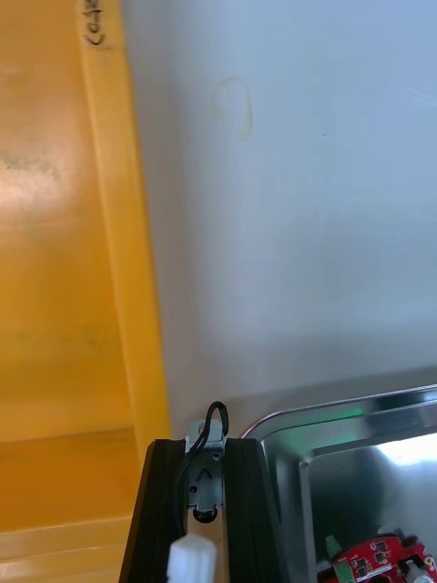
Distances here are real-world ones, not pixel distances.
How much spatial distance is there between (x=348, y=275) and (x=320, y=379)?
0.236ft

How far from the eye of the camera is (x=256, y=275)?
0.729 feet

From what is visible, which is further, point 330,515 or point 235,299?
point 330,515

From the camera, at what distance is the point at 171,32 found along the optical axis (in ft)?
0.624

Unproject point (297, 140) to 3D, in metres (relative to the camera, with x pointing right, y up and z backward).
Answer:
(0.051, 0.083, -0.208)

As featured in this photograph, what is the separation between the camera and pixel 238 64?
19.6 centimetres

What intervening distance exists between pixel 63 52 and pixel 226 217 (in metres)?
0.123

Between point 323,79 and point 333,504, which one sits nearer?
point 323,79

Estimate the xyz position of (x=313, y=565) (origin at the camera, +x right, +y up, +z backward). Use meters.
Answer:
(0.078, -0.213, -0.266)

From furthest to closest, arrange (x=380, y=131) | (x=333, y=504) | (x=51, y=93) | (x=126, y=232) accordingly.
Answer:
(x=333, y=504) → (x=380, y=131) → (x=51, y=93) → (x=126, y=232)

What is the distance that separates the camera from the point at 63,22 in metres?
0.183

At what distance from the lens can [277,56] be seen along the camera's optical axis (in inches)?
7.76

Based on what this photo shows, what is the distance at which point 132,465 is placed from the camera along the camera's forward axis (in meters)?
0.200

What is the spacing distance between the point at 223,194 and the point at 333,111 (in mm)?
80

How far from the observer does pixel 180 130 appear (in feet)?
0.659

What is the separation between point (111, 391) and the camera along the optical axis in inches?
8.86

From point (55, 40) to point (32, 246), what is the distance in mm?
109
